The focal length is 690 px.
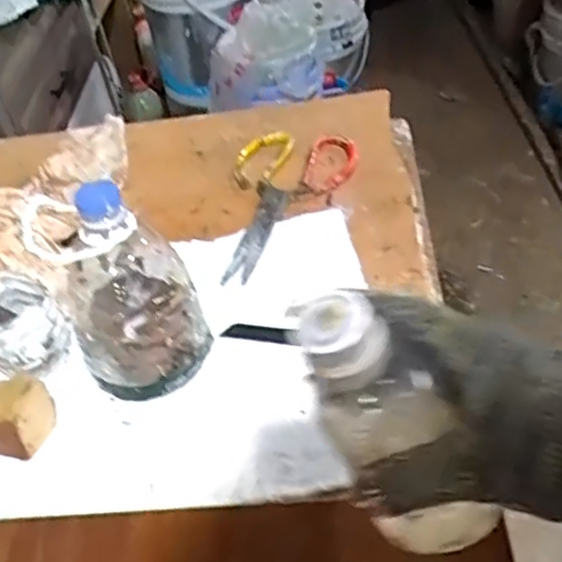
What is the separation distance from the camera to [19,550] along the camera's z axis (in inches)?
16.94

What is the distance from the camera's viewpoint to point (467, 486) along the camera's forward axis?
0.862ft

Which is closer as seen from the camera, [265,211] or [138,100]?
[265,211]

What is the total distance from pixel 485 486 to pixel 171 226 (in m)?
0.483

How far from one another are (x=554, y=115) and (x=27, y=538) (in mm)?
1882

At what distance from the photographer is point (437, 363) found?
0.893 ft

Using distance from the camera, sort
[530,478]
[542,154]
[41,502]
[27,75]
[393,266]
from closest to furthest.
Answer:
[530,478] < [41,502] < [393,266] < [27,75] < [542,154]

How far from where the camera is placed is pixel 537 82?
1.951m

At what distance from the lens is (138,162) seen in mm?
760

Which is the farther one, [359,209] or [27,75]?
[27,75]

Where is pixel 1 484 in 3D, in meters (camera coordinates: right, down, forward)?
(-0.205, 0.149, 0.498)

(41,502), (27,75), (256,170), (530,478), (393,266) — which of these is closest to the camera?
(530,478)

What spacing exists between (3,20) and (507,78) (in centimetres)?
144.5

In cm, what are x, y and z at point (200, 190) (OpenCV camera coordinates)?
(-8.5, -9.5, 72.2)

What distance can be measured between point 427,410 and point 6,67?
124.2 centimetres

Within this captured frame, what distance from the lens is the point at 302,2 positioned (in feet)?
6.311

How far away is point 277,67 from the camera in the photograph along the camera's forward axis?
4.476 feet

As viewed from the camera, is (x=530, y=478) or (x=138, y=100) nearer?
(x=530, y=478)

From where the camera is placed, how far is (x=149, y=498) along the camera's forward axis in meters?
0.465

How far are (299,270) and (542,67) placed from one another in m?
1.552

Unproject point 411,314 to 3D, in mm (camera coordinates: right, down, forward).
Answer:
(52, 13, 273)

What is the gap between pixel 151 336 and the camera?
497 millimetres

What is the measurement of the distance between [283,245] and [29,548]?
1.072ft
